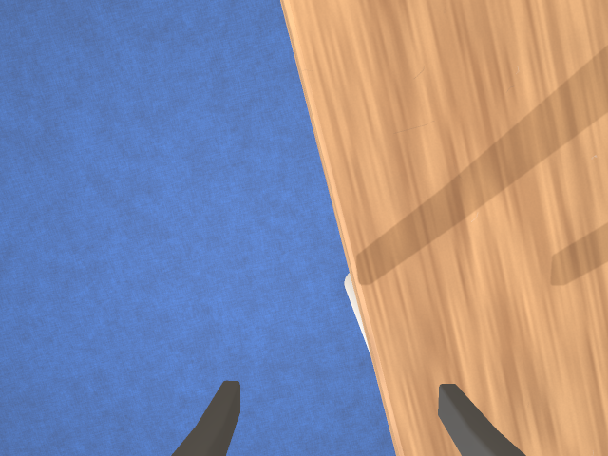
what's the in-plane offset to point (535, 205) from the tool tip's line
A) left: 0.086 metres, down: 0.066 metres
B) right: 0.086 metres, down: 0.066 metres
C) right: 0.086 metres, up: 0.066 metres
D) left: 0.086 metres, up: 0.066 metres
C
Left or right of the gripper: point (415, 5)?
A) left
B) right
B
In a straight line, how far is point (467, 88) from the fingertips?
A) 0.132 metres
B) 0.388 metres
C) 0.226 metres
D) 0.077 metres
A
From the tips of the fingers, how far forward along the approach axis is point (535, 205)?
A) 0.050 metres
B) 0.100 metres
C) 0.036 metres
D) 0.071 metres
C
